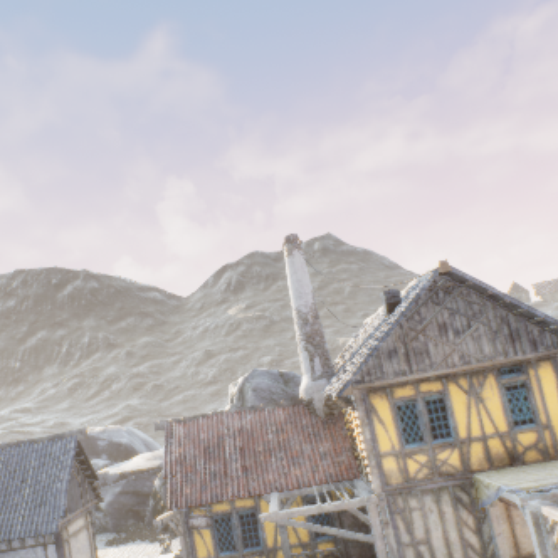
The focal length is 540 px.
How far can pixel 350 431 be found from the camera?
59.8 feet

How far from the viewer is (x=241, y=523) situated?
1775cm

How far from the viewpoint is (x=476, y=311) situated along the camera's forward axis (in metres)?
15.9

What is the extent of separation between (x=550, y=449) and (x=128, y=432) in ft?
116

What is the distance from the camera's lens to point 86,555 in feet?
62.2

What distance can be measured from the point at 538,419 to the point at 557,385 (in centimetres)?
109

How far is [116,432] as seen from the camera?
136ft

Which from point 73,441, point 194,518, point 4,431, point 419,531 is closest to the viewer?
point 419,531

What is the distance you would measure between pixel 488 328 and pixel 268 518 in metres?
8.24

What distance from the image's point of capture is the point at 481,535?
14.9m

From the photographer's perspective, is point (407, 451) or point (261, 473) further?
point (261, 473)

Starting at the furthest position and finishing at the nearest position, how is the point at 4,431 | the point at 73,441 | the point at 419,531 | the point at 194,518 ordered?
the point at 4,431
the point at 73,441
the point at 194,518
the point at 419,531

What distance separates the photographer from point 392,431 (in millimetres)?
15443

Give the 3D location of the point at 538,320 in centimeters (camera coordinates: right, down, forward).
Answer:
(692, 126, 1533)

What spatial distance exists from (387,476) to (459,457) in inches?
81.3

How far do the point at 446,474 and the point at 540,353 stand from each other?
4241mm

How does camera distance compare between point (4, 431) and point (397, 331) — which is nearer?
point (397, 331)

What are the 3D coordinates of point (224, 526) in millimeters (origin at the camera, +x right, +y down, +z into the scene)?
(-1920, 8653, 17721)

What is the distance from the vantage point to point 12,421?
7025 centimetres

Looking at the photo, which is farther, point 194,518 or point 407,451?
point 194,518

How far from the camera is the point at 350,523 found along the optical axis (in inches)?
682

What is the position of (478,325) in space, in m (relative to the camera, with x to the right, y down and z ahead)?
(5.52, 1.44, 15.78)

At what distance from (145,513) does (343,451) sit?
16.0 metres
